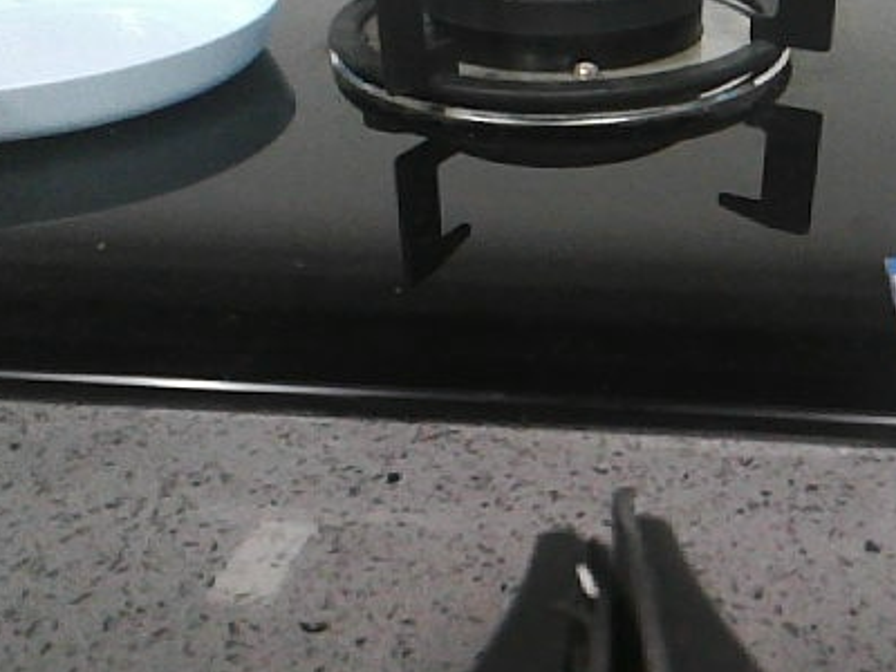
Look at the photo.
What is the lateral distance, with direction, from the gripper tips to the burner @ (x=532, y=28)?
left by 2.4 centimeters
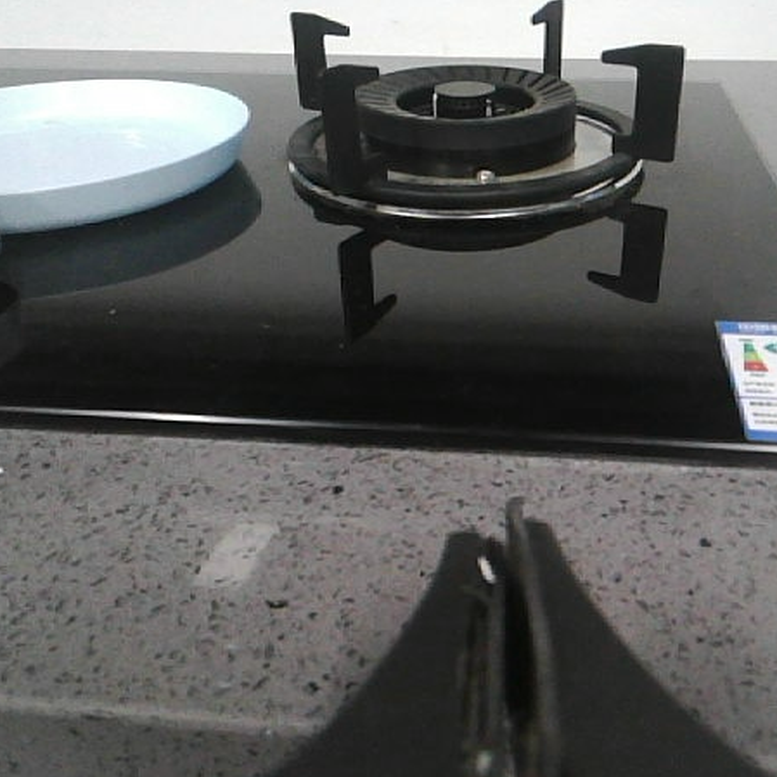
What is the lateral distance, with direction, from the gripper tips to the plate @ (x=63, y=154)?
left by 21.5 centimeters
